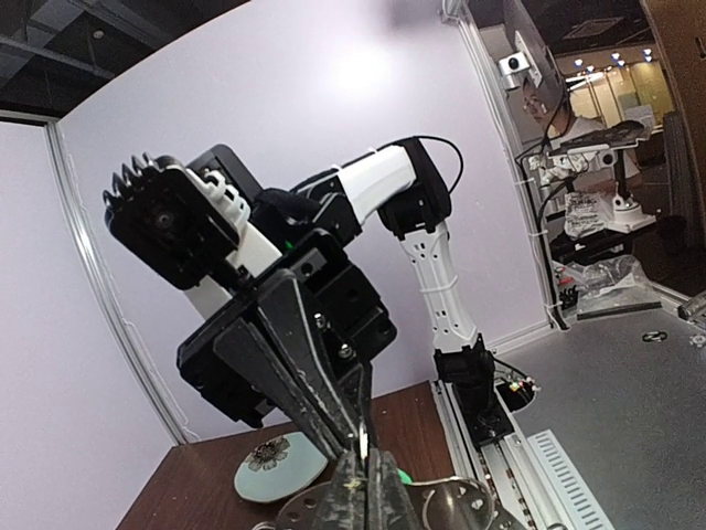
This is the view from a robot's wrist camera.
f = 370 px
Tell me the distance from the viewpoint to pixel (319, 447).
Pixel (319, 447) sits about 0.109 m away.
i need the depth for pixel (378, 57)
Looks like 0.672 m.
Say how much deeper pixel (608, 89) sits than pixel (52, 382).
3.256 m behind.
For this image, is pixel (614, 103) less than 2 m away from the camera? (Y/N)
N
